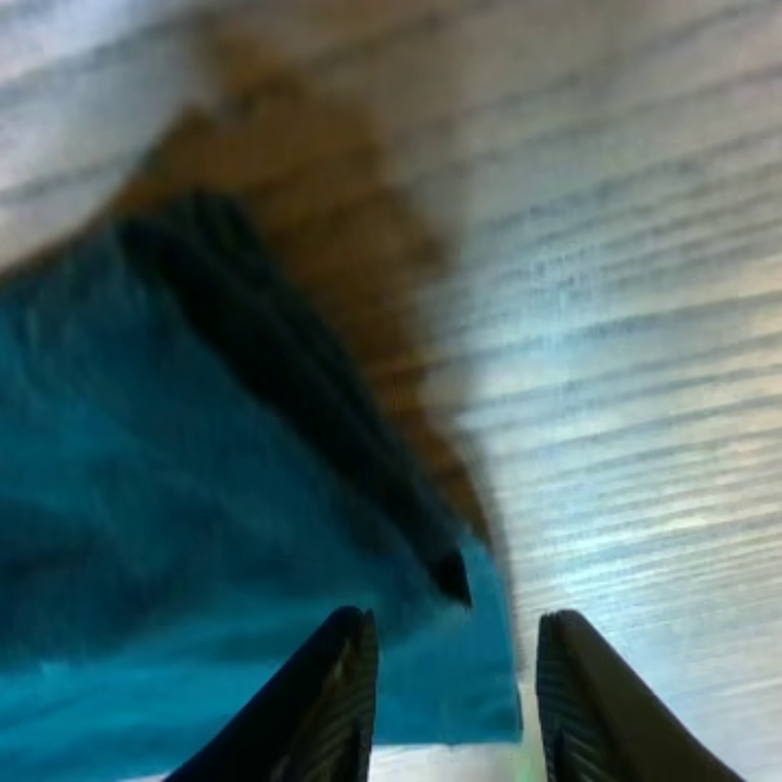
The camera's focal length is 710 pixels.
<question>Hey, is the navy garment at (x=96, y=485) within 100mm of your fingertips right now?
(A) Yes
(B) No</question>
<answer>A</answer>
